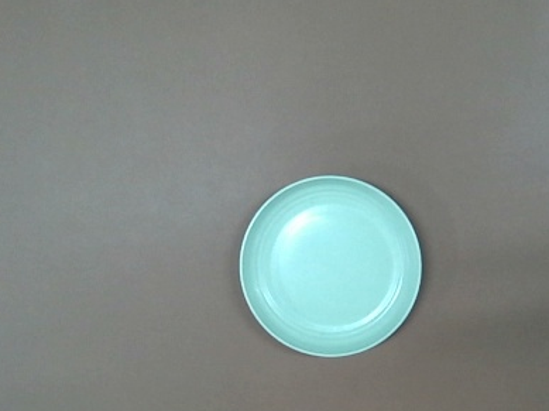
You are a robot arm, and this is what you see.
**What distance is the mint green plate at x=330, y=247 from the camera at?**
That's 0.618 m.

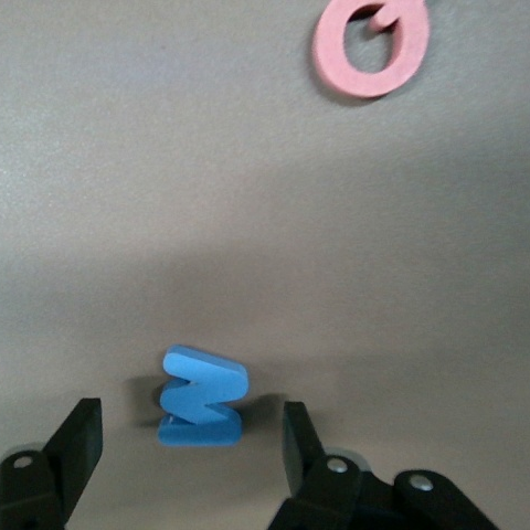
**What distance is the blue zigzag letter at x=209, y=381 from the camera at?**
That's 0.155 m.

